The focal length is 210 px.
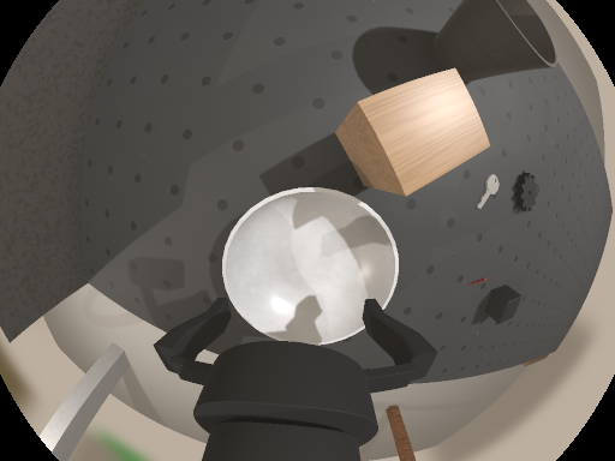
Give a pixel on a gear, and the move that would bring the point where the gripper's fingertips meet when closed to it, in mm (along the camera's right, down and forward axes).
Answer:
[525,192], offset (282, -105, 18)

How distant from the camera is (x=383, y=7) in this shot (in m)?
0.120

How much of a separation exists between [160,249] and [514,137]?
17.37 inches

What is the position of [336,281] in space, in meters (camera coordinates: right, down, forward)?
(0.028, 0.048, 0.193)

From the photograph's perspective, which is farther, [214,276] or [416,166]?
[214,276]

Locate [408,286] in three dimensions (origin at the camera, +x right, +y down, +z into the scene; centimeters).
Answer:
(10.8, 5.9, 20.1)

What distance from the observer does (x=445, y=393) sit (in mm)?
1493

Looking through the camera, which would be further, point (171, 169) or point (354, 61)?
point (171, 169)

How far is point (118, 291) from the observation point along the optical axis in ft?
0.676

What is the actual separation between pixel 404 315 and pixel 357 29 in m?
0.306

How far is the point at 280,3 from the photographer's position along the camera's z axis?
0.121 m

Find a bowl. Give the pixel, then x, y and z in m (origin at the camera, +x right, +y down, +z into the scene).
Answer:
(309, 264), at (0.002, 0.031, 0.188)

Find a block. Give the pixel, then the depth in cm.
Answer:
(412, 132), 8.7 cm

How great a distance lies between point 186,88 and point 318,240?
0.195 metres

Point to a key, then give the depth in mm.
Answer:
(490, 189), 169 mm

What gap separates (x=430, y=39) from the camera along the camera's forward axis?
0.423ft

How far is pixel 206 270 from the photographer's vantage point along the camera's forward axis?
0.195 metres

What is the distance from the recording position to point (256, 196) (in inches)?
6.91

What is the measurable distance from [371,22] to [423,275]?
26.9 centimetres

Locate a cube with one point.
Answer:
(502, 304)

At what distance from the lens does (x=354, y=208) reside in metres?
0.151

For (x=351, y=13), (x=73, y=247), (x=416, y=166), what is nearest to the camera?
(x=416, y=166)
